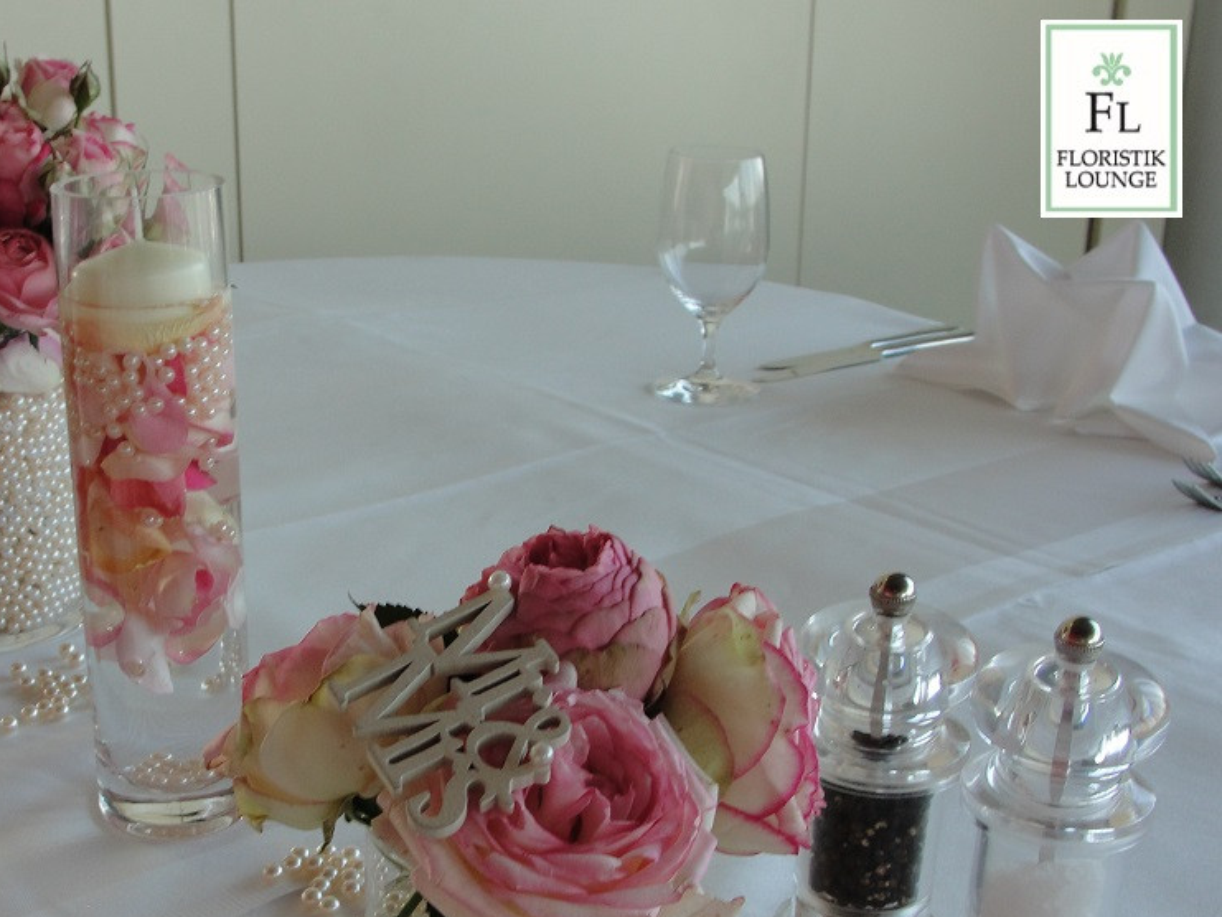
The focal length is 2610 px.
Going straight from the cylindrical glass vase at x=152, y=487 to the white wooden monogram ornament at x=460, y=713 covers 10 inches.
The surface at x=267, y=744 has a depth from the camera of 28 inches.
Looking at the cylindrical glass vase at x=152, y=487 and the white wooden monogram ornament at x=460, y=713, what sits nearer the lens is the white wooden monogram ornament.
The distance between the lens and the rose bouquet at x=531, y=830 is 27 inches.
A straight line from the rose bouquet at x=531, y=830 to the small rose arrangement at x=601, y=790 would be 1 inch long.
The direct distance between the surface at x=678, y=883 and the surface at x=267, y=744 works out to 5 inches.
